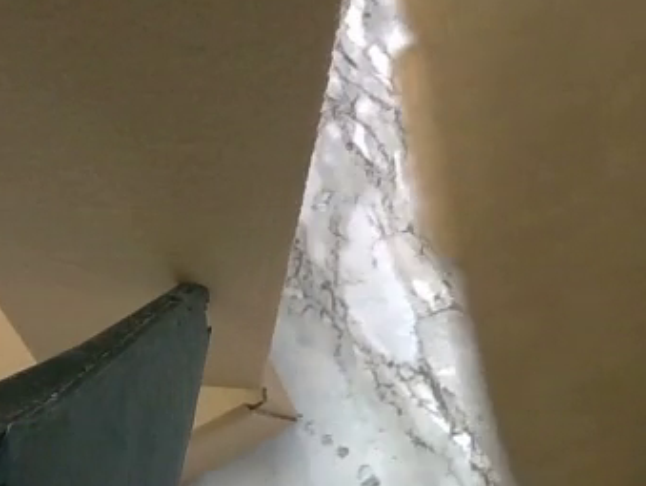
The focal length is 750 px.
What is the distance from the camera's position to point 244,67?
0.302ft

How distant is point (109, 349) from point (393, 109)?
26.7 cm

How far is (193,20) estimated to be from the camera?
87 millimetres

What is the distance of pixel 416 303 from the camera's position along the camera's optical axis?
0.31 meters

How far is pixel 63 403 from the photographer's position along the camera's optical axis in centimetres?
9.2

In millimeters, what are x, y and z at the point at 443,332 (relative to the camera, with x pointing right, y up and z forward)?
(48, -35, 297)

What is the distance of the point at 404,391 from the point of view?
0.29 metres

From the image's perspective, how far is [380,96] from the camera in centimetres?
36.2

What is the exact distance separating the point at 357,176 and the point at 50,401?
0.853 feet

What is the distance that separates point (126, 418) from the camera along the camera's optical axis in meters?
0.11

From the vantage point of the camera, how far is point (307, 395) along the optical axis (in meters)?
0.30

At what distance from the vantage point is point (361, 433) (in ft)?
0.94

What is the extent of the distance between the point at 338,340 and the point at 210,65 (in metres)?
0.22

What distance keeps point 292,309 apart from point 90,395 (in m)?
0.22

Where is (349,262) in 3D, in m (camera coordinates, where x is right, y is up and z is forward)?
(0.012, -0.008, 0.322)

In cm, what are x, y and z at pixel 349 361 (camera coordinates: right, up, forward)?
(1.1, -4.7, 30.0)
